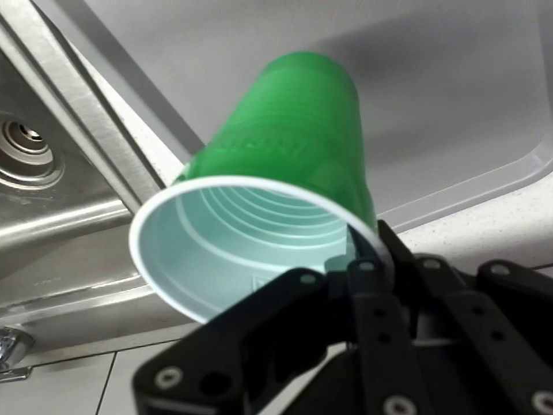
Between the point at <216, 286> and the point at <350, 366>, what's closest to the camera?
The point at <350, 366>
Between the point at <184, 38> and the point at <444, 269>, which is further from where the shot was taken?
The point at <184, 38>
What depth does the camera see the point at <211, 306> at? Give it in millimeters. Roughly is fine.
182 mm
